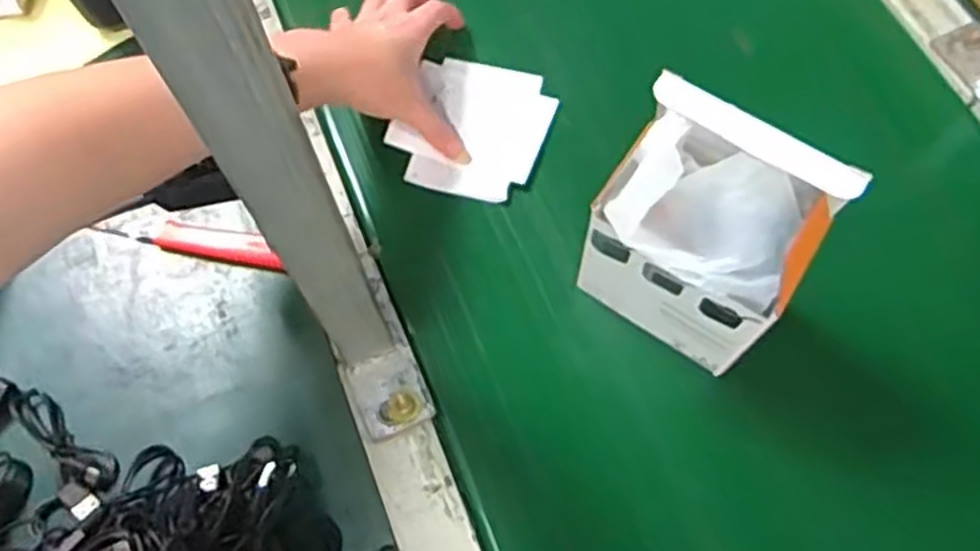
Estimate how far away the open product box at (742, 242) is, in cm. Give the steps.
Edge pixels: (767, 122), (655, 339)
Actual size ~ 12.1 cm
Size in pixels = sqrt((767 - 655)**2 + (339 - 122)**2) = 244 px
Focal length ~ 810 px
Distance from the camera = focal length * actual size / size in pixels = 810 * 12.1 / 244 = 40.2 cm
